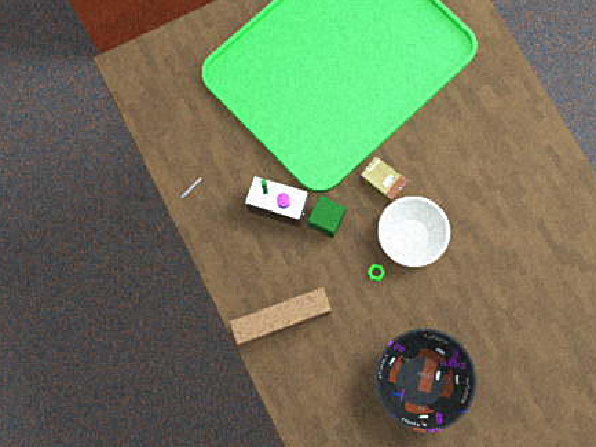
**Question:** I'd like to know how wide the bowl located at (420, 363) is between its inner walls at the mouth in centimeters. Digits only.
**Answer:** 11.8

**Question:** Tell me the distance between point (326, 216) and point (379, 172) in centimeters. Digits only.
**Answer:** 9.5

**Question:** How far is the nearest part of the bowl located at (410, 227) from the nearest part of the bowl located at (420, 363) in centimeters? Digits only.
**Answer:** 8.2

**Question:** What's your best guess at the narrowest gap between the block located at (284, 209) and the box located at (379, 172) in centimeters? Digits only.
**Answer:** 7.6

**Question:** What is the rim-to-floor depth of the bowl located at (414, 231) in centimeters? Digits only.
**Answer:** 3.1

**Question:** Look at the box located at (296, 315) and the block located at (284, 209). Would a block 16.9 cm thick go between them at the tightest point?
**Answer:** no

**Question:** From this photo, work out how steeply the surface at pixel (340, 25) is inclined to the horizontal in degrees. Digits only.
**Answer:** 0

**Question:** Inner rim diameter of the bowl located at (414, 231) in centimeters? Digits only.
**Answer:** 8.4

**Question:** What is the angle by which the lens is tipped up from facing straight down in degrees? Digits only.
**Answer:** 13

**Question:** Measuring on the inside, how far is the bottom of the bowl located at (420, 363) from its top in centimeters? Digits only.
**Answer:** 5.4

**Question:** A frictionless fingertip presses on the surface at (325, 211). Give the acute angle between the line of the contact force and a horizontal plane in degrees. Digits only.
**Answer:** 90

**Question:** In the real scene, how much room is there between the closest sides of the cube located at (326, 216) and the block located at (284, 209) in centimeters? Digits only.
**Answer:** 1.0

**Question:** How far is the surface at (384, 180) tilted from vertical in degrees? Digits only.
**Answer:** 89

